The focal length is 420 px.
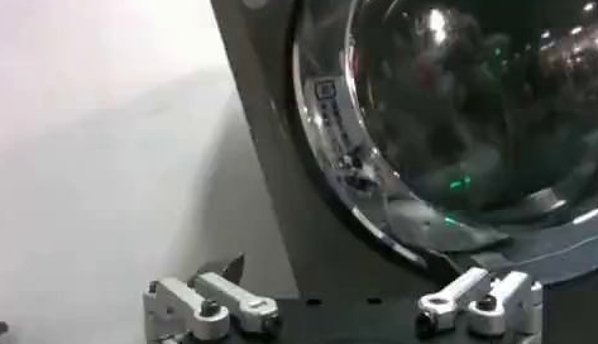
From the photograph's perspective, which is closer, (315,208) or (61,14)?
(315,208)

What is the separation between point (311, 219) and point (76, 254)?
114.3 cm

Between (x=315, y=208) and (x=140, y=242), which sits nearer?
(x=315, y=208)

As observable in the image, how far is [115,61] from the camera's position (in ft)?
5.02

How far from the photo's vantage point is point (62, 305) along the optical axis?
1.38 metres

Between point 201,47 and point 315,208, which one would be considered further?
point 201,47

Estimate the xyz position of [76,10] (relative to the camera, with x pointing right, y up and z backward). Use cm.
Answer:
(-82.1, 59.7, -156.4)

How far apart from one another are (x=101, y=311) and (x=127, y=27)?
99.8cm

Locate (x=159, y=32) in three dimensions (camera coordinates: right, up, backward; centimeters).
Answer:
(-50.9, 51.4, -154.7)

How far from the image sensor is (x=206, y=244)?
1.42 meters

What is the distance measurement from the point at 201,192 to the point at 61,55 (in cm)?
72.7

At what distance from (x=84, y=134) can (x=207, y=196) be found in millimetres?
488

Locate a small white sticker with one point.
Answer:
(325, 104)

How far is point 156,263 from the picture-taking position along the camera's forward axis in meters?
1.41

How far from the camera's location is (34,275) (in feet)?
4.60

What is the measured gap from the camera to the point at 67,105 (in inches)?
59.14

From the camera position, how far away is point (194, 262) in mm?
1409

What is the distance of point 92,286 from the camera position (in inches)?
54.86
